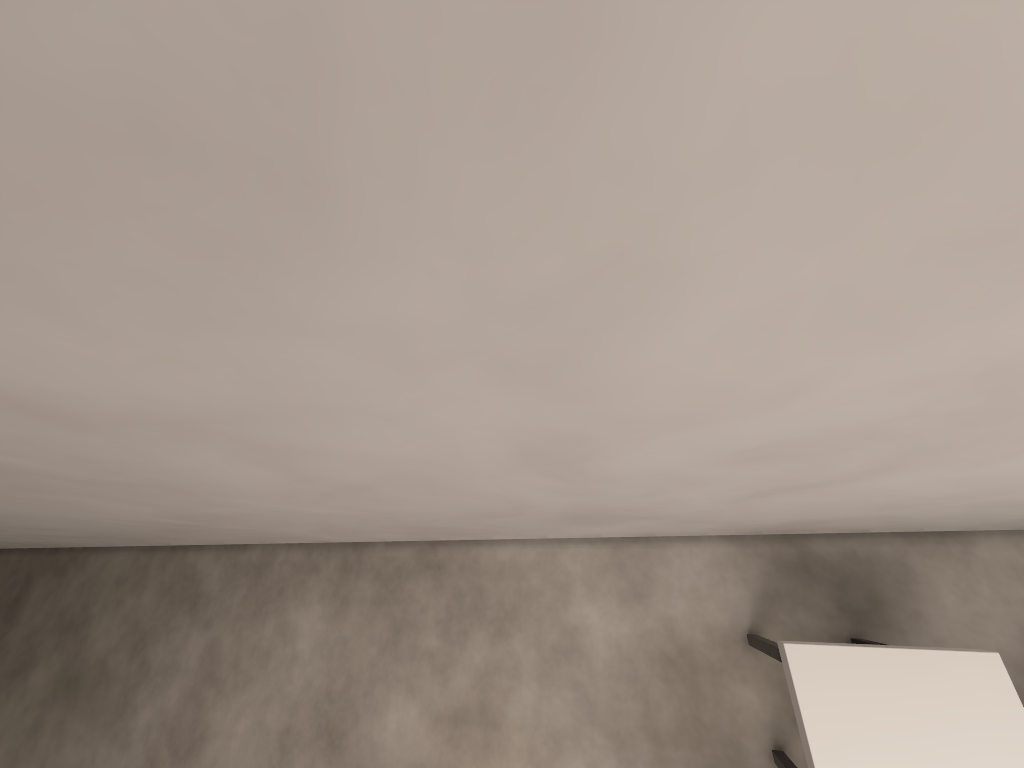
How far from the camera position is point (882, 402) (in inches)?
15.80

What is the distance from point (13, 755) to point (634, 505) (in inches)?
119.49

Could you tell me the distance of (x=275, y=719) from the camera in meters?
1.546

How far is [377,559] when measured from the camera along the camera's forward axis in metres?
1.716

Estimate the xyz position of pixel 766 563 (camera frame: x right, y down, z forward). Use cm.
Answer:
(85.1, 60.0, 132.4)

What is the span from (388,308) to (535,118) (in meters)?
0.158

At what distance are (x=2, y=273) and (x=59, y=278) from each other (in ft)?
0.105

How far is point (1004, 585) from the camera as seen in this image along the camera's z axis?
1144 mm

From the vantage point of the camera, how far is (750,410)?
423mm

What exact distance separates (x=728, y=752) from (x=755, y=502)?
868mm

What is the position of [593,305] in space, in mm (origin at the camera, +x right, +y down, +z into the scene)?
(55, -53, 269)

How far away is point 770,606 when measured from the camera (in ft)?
4.172

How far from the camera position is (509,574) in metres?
1.537

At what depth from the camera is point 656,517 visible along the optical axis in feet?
3.494

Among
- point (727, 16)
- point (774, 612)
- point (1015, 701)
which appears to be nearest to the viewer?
point (727, 16)

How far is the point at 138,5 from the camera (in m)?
0.132

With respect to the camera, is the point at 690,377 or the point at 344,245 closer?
the point at 344,245

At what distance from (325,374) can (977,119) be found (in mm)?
424

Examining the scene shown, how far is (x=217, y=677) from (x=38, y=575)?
5.070 feet

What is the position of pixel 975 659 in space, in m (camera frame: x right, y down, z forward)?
(0.882, 0.524, 0.754)

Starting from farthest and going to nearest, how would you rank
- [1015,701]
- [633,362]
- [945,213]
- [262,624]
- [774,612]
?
[262,624]
[774,612]
[1015,701]
[633,362]
[945,213]

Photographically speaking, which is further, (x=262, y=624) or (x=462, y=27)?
(x=262, y=624)

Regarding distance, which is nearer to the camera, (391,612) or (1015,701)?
(1015,701)
